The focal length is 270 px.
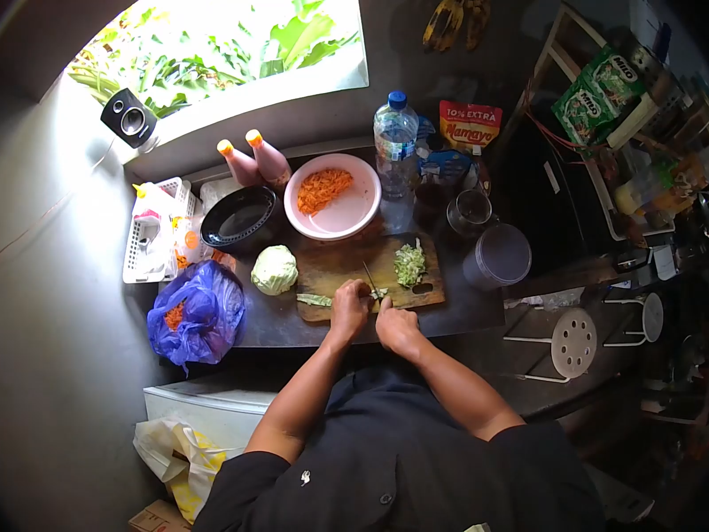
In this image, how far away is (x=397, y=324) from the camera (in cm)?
51.3

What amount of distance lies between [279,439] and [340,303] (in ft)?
0.950

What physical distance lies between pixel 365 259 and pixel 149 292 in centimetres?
68.6

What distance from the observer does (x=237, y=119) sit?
1.783 ft

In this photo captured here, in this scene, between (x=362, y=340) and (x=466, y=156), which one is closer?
(x=466, y=156)

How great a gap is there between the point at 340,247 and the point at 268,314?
248 millimetres

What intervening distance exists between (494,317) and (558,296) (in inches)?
22.66

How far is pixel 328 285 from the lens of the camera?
2.092ft

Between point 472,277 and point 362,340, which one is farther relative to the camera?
point 362,340

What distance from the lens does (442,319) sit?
2.023 ft

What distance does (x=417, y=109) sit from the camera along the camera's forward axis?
584 mm

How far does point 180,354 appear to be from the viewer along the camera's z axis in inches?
20.32

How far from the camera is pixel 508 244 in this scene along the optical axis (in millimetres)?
486

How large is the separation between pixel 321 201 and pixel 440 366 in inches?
19.19

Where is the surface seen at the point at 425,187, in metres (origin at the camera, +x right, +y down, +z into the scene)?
(0.162, -0.177, 0.585)

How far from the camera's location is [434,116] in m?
0.593

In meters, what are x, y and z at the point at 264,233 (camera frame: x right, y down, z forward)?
(-0.226, -0.082, 0.659)

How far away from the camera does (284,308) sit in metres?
0.654

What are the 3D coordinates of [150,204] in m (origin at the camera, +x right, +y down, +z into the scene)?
(-0.567, -0.174, 0.589)

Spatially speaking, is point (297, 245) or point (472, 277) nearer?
point (472, 277)

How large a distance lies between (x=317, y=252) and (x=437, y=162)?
0.361 metres
